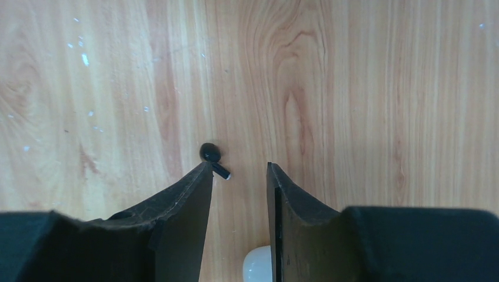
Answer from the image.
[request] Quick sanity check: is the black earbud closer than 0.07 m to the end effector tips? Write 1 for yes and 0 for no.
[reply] 1
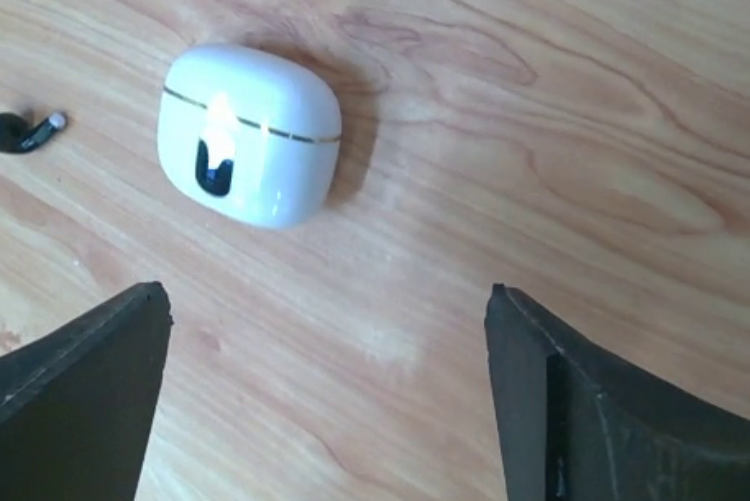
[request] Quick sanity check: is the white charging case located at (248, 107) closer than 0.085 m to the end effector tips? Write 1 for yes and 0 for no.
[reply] 1
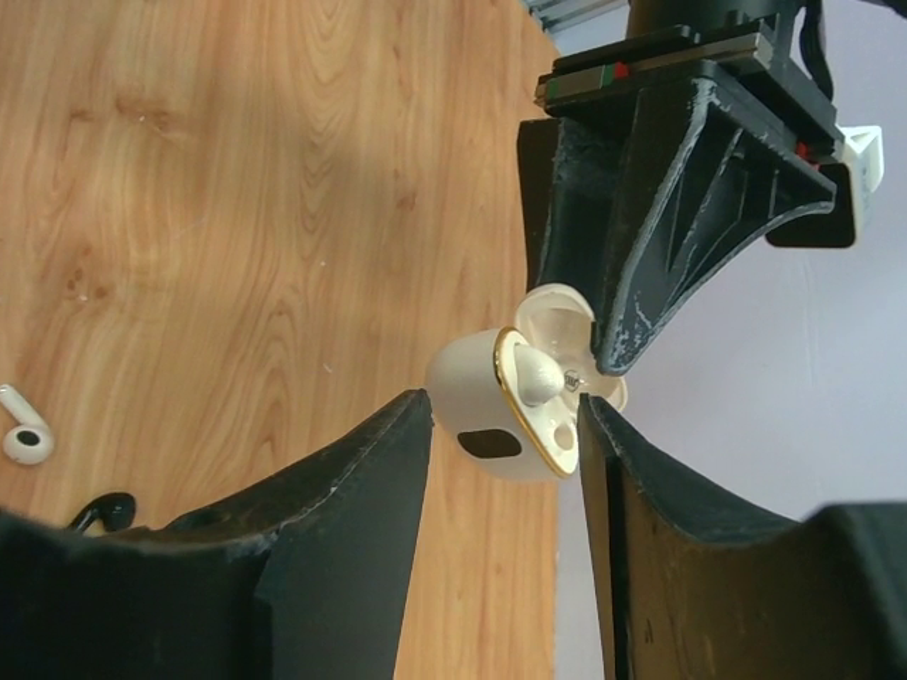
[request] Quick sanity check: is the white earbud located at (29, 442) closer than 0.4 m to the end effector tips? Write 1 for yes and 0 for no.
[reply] 1
